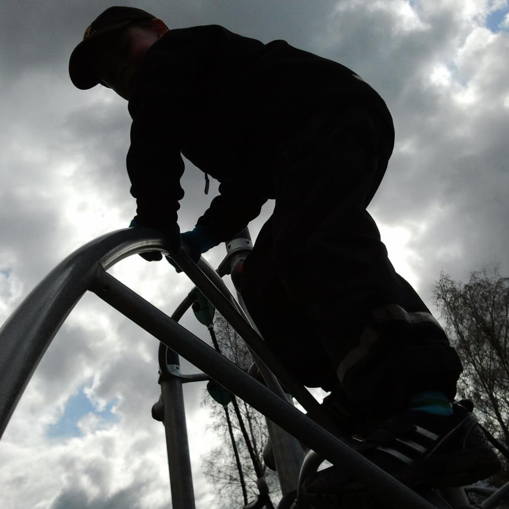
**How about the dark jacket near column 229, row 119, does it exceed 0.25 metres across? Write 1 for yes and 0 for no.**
1

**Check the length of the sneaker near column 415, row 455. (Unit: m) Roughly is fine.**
about 0.2 metres

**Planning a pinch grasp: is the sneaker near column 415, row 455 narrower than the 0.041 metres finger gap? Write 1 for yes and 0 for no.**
0

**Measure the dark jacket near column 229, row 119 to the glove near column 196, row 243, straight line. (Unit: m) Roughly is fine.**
about 0.2 metres

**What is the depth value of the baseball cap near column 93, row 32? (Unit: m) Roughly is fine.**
about 1.3 metres

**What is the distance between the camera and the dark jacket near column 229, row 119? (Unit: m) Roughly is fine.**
about 1.2 metres

